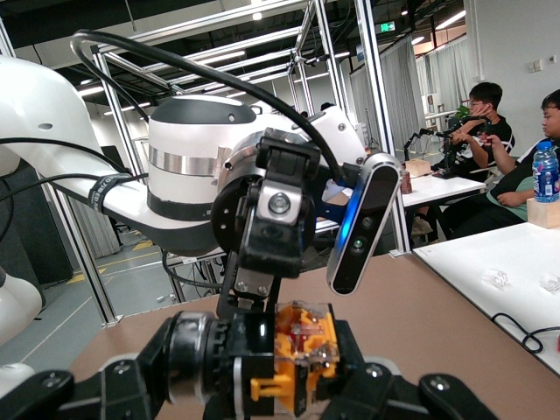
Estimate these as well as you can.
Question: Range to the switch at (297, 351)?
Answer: Maybe 11.7 cm.

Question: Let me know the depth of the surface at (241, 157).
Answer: 21.3 cm from the camera.

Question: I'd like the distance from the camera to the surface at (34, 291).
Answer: Roughly 71.7 cm.

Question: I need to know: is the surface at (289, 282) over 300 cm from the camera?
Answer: nope

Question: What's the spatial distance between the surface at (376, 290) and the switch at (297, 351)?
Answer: ~101.2 cm

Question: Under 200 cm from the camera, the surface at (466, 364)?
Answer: yep

